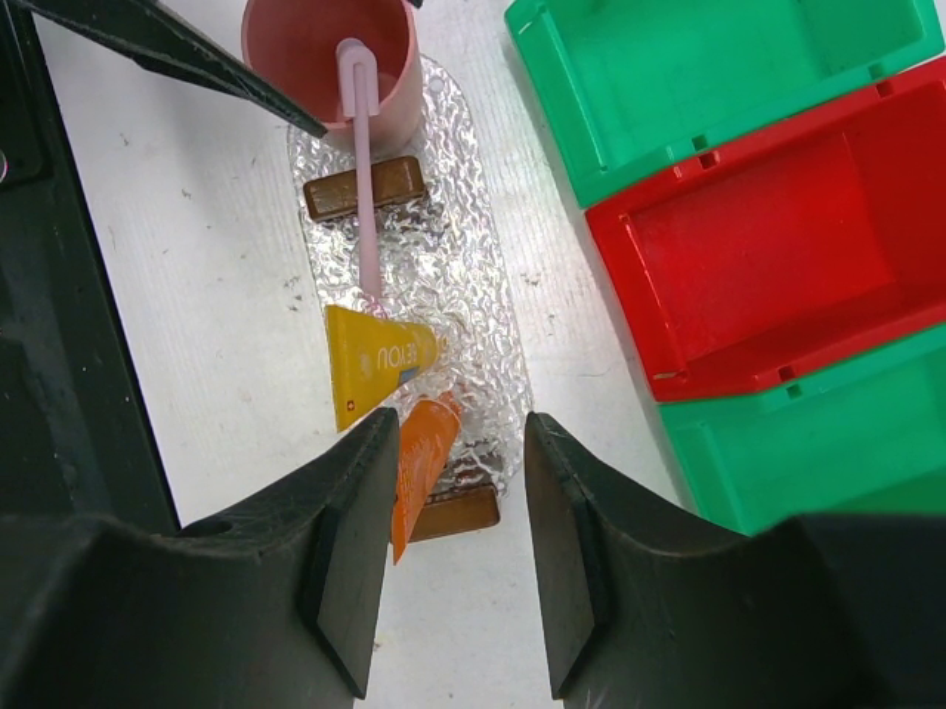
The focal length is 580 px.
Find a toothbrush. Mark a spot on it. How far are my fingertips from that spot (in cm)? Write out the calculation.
Where the fingertips would meet: at (458, 425), depth ~ 14.9 cm
Toothbrush: at (356, 59), depth ~ 23.3 cm
Forward = object depth - fingertip depth = 23.3 - 14.9 = 8.4 cm
Right of the fingertips ~ -4.3 cm
Down from the fingertips ~ -13.7 cm
Distance = sqrt(forward**2 + right**2 + down**2) = sqrt(8.4**2 + (-4.3)**2 + (-13.7)**2) = 16.6 cm
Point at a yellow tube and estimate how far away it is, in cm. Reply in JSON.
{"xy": [376, 355], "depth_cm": 23.8}
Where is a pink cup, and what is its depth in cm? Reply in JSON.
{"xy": [290, 36], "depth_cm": 29.4}
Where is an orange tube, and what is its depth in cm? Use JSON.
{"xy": [432, 427], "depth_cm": 26.8}
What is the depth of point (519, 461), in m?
0.374
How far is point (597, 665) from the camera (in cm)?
7.3
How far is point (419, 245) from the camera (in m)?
0.360
